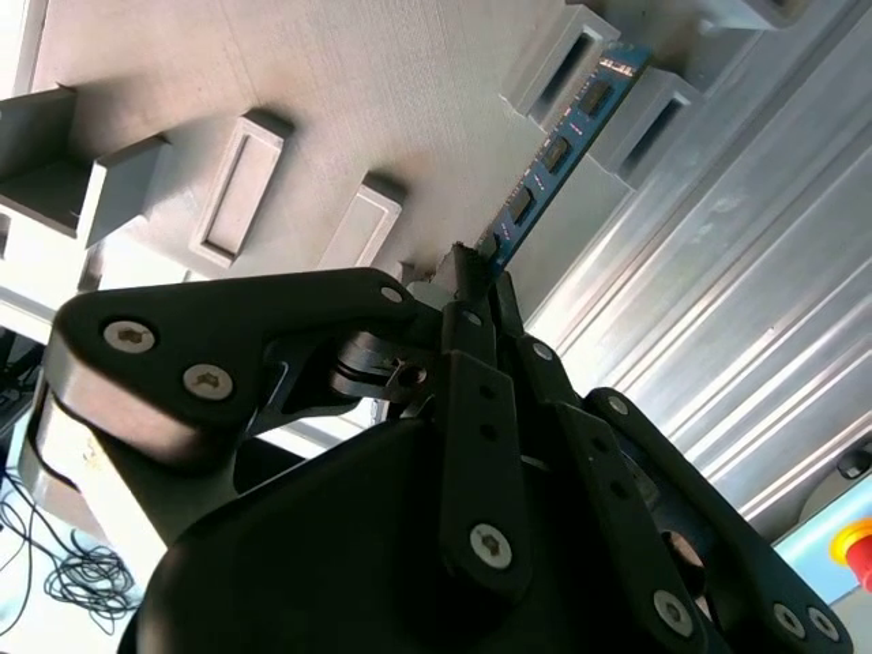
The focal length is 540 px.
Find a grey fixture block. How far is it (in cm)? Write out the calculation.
Location: (255, 146)
Edge pixels: (208, 258), (269, 114)
Size in the image = sqrt((269 - 208)**2 + (258 - 114)**2) = 156 px
Actual size ~ 6.1 cm
Depth = focal length * actual size / size in the image = 540 * 6.1 / 156 = 21.1 cm
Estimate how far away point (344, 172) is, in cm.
20.6
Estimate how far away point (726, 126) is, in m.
0.200
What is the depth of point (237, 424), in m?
0.074
